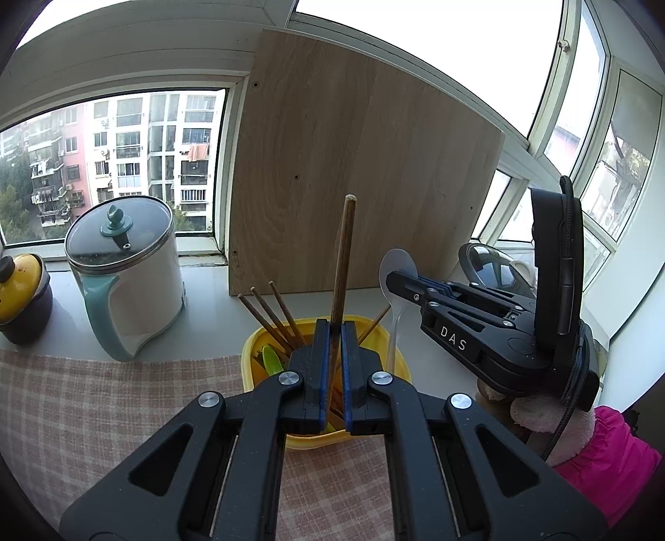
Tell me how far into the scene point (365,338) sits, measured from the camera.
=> I'd say 10.5 inches.
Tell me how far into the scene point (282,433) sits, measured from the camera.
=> I'd say 2.4 inches.
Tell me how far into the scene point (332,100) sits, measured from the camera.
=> I'd say 11.9 inches.
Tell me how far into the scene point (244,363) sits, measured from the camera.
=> I'd say 7.4 inches.
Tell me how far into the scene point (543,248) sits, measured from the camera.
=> I'd say 3.7 inches.
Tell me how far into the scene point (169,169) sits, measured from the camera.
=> I'd say 14.4 inches.
